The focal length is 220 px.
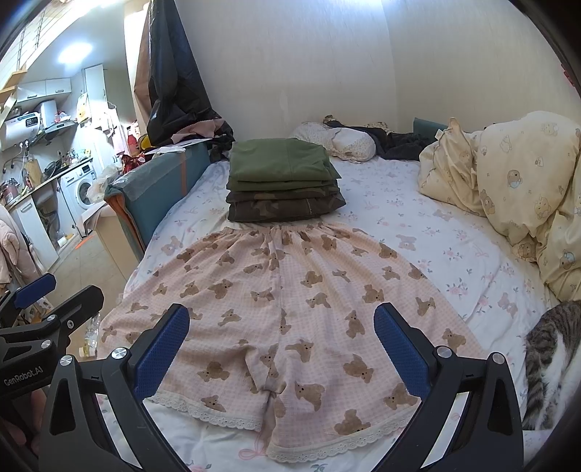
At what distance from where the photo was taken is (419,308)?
0.32m

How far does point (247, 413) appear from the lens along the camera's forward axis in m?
0.21

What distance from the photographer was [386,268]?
1.349ft

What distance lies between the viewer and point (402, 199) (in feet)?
2.20

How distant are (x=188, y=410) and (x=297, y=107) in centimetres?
171.2

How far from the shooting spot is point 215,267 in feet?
1.52

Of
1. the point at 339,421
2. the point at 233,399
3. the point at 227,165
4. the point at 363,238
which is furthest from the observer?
the point at 227,165

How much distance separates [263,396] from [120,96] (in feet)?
11.40

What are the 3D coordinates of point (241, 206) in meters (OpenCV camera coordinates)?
(-0.125, -0.076, 0.568)

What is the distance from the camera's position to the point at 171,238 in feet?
1.88

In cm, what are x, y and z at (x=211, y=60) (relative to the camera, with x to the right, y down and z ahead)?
(-53.7, -125.2, 115.6)

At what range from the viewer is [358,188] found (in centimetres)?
77.2

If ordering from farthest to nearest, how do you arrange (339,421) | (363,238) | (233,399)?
(363,238) → (233,399) → (339,421)

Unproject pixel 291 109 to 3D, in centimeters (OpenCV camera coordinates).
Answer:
(1.8, -91.9, 145.0)

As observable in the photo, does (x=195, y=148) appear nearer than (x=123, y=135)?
Yes

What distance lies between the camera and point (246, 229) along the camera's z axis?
0.59m

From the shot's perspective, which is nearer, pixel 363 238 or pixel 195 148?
pixel 363 238

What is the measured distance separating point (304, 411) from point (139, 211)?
0.60m

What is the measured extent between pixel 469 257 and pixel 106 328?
2.582 feet

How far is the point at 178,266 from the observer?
1.602ft

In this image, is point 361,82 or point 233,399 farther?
point 361,82

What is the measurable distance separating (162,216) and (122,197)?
0.20 metres

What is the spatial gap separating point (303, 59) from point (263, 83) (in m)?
0.35
